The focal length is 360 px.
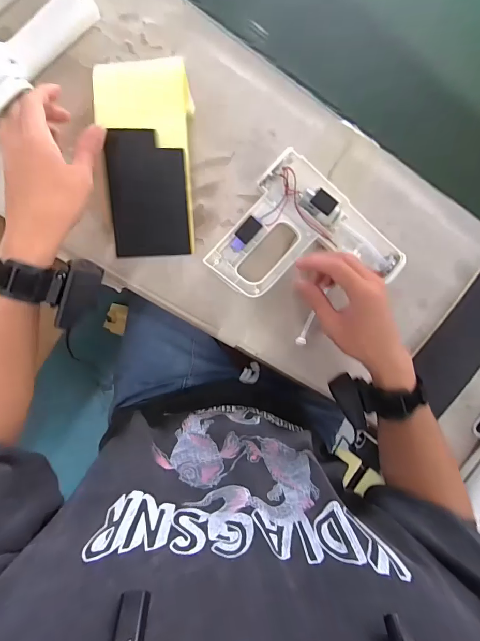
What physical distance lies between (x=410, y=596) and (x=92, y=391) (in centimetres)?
108.2

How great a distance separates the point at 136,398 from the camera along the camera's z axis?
585mm

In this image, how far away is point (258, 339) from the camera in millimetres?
484

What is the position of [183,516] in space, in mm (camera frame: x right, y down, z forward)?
(-46, 158, 290)

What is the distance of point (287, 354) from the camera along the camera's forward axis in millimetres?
487

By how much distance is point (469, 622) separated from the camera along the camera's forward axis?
24.3 cm

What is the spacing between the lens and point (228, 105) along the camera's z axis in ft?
1.515

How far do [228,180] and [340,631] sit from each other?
1.481 ft

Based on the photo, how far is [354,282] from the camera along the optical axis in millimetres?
359

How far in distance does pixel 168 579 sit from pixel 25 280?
10.40 inches

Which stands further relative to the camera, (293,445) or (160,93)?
(293,445)

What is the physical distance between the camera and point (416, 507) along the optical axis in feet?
1.282

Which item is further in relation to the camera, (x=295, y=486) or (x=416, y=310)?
(x=416, y=310)

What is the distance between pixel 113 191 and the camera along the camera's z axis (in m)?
0.416

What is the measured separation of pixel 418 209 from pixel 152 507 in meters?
0.499

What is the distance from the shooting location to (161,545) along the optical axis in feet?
0.824

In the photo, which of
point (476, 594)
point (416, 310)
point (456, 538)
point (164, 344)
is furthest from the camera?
point (164, 344)

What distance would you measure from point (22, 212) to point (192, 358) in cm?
36.2

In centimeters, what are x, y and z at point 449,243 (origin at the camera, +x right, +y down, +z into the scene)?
(30.4, -11.1, 52.1)

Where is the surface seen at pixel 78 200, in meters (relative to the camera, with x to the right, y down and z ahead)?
(-0.150, -0.112, 0.334)

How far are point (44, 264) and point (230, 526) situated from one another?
28.0 centimetres

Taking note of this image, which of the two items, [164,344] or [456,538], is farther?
[164,344]

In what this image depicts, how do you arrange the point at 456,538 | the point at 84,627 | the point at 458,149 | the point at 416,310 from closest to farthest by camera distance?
the point at 84,627 < the point at 456,538 < the point at 416,310 < the point at 458,149
